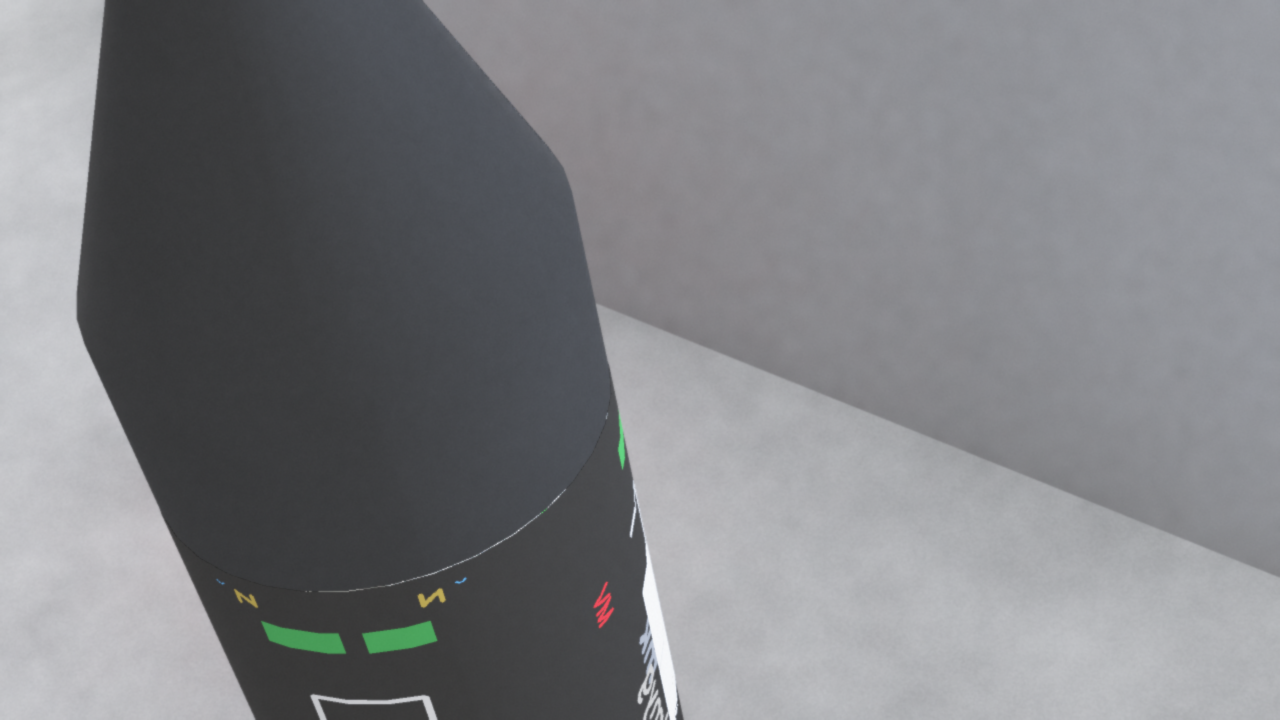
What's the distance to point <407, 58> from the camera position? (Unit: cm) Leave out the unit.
25.2
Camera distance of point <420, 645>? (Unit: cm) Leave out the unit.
28.8
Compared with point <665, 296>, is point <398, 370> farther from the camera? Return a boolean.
false
